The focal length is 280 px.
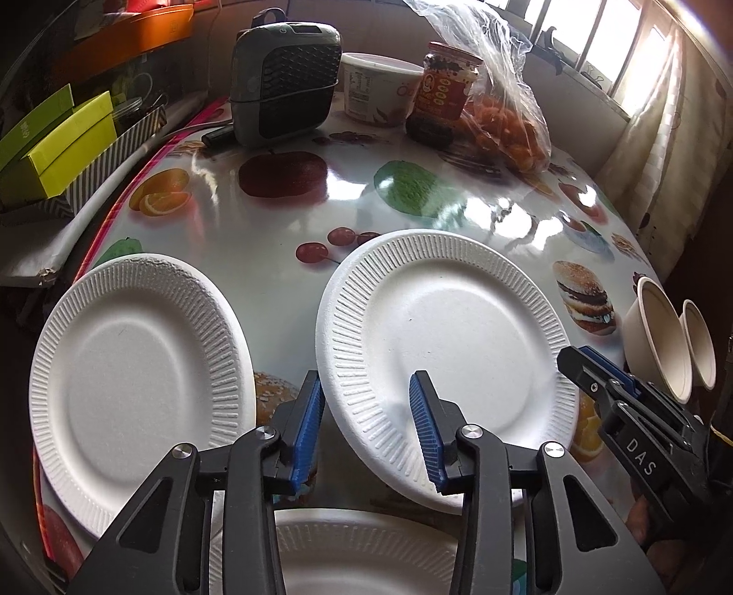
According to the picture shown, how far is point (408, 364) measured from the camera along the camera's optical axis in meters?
0.140

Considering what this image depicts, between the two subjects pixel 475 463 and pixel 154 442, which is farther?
pixel 154 442

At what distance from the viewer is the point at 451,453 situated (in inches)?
2.78

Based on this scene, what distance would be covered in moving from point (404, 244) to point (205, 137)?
0.247m

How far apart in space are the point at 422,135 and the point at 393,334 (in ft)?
0.908

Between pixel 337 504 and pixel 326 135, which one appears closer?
pixel 337 504

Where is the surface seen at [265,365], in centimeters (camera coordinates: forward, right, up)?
(13.8, -5.1, -3.1)

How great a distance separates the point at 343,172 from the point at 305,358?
17.5 centimetres

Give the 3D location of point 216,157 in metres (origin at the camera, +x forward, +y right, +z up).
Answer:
(0.228, -0.150, 0.153)

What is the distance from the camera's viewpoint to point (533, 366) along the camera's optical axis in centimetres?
15.7

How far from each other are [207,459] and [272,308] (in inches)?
3.92

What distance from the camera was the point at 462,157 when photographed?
0.984 feet

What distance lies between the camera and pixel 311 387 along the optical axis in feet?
0.349

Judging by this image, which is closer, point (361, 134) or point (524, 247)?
point (524, 247)

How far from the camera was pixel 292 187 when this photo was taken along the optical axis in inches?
8.41

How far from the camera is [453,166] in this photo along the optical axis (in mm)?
281

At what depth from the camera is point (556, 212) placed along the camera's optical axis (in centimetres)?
28.3

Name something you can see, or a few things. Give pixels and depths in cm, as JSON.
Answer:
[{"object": "red-labelled jar", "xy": [445, 91], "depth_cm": 23.9}, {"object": "white tub", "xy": [379, 88], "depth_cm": 26.4}, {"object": "grey fan heater", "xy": [283, 78], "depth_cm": 18.0}]
